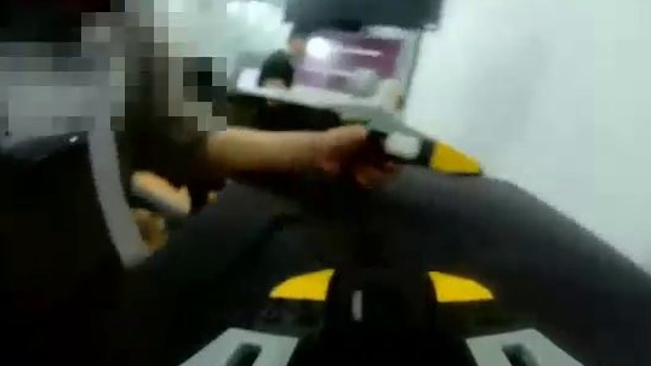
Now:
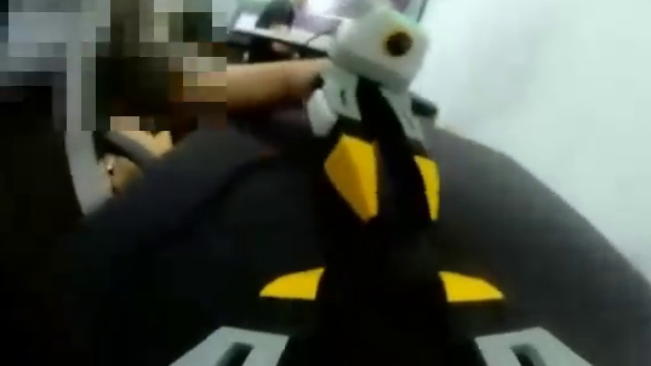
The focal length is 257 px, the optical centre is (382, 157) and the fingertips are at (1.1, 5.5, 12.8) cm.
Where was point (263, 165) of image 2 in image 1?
[292, 220]
